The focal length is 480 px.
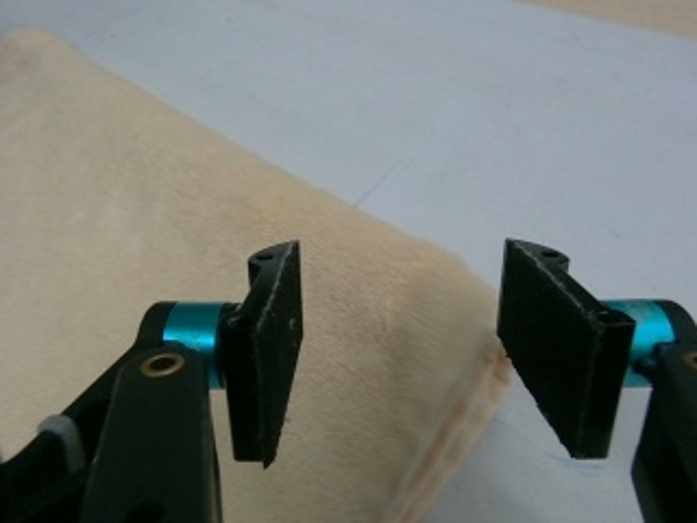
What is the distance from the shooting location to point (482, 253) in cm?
17.3

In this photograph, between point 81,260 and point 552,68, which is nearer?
point 81,260

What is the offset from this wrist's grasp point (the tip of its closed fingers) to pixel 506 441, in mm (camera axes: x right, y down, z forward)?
(36, 45, 23)

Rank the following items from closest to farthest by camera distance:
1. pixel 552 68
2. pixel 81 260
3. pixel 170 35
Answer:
pixel 81 260
pixel 552 68
pixel 170 35

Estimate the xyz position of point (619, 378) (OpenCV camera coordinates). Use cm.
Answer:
(4.1, 1.8, 7.1)

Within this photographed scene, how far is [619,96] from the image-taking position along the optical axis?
0.205 metres

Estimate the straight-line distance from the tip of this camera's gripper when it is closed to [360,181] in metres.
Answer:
0.101

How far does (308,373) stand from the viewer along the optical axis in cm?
14.5

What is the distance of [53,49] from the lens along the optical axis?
27.7cm

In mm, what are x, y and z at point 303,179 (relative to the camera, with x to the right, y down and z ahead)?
(-20, -36, 212)

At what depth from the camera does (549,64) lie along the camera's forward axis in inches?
8.94

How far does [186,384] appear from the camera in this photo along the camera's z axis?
6.3cm

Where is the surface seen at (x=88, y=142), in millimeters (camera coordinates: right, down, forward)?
(-123, -56, 223)

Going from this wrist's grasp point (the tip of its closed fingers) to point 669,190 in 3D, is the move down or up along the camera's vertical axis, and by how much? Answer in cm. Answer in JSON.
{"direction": "up", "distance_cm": 3.3}

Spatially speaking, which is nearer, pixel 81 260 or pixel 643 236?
pixel 643 236

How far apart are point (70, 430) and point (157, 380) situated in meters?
0.014

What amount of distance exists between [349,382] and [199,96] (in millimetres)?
199

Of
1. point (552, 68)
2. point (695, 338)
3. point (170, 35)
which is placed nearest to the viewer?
point (695, 338)

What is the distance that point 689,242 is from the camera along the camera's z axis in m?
0.159

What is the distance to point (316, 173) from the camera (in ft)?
0.700

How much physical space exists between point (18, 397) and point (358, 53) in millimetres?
225

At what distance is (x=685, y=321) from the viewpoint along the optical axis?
7.5 cm

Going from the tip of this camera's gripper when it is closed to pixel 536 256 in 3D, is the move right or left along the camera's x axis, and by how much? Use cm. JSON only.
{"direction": "right", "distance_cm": 2.7}

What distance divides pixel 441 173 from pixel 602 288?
7.8cm

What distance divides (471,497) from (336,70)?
8.47 inches
